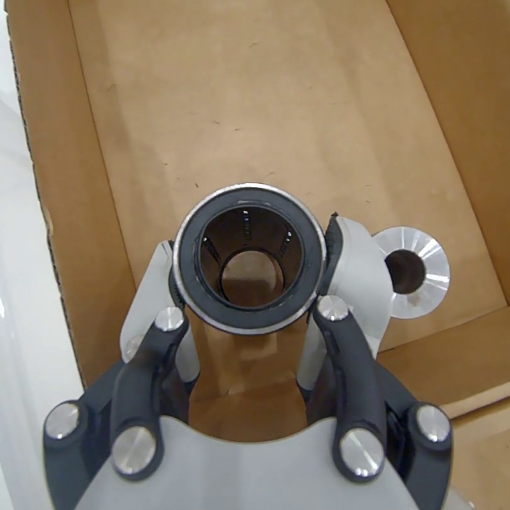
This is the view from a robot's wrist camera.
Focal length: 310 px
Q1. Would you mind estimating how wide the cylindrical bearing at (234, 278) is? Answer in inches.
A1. About 2.0 inches

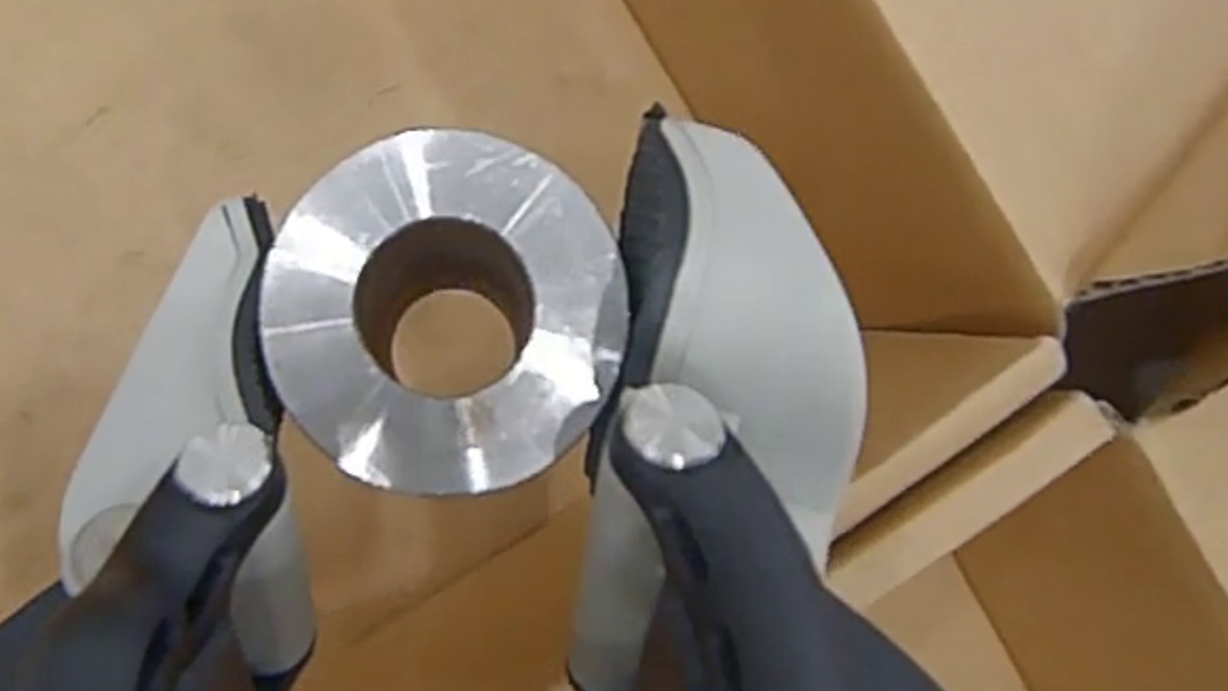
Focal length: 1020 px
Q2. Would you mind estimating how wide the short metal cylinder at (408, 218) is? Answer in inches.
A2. About 1.5 inches

